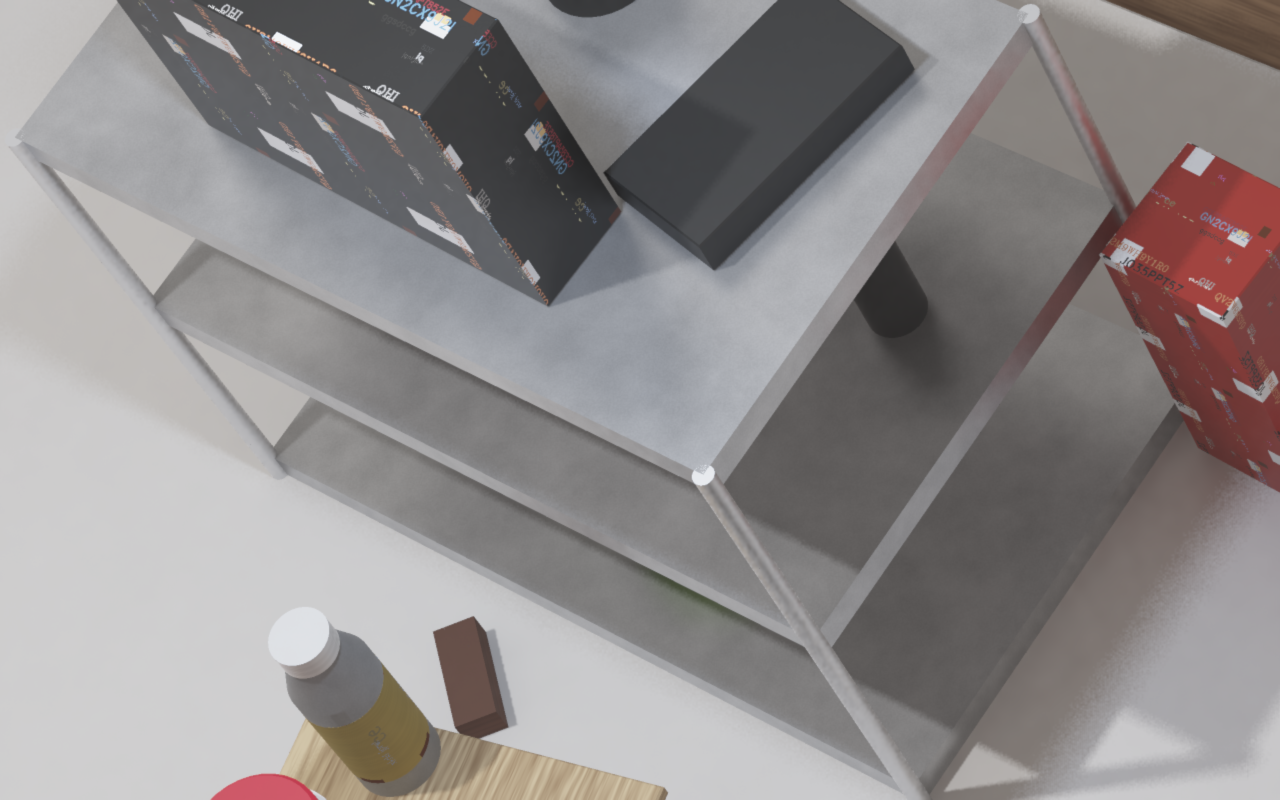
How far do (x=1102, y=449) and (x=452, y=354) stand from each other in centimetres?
38.5

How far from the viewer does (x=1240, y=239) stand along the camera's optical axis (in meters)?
2.46

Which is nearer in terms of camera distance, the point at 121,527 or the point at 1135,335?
the point at 1135,335

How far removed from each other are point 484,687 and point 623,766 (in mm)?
84

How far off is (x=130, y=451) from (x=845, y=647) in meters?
0.45

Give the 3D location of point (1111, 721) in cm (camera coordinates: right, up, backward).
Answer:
(22.5, -15.3, -257.1)

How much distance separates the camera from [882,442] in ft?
8.15

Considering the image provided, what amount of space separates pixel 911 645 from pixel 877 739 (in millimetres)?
103

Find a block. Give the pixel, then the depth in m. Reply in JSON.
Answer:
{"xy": [470, 678], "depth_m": 2.685}

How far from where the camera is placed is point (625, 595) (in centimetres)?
267.9

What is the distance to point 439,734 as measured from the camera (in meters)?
2.55

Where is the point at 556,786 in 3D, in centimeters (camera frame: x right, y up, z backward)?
(-3.9, -18.0, -251.4)

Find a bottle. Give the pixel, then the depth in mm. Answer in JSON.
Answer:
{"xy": [354, 703], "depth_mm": 2471}

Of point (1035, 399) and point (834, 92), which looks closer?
point (834, 92)

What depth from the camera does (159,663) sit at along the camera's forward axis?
9.109 feet

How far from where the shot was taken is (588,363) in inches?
93.34

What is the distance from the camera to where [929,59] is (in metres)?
2.39

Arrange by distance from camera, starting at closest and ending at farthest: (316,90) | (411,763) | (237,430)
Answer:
(316,90)
(411,763)
(237,430)

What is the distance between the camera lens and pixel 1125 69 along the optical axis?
9.053 feet
